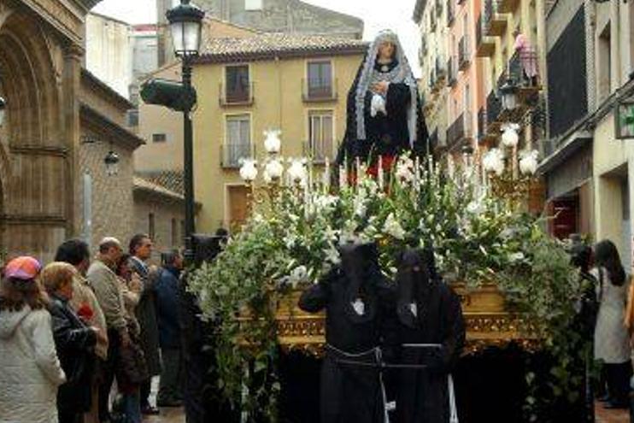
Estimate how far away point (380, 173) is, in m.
9.000
